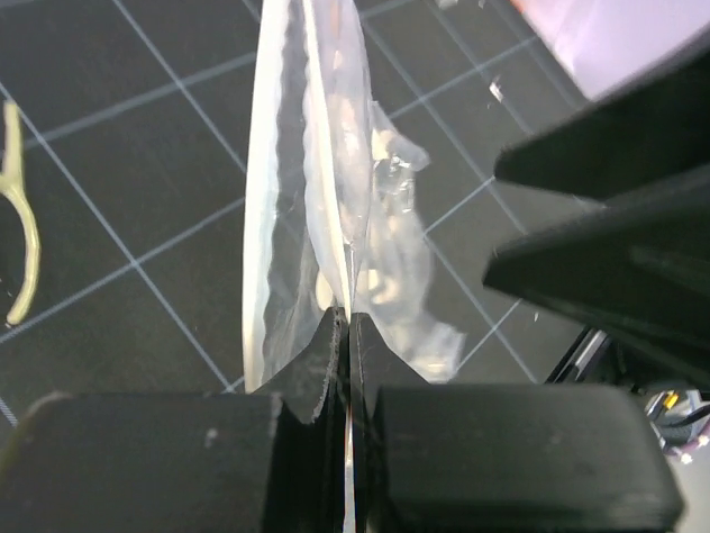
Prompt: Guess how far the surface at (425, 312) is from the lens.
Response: 37.9 centimetres

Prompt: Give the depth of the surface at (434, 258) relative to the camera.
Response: 40.0 centimetres

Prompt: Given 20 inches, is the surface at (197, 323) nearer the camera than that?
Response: yes

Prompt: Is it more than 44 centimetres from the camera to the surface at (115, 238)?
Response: no

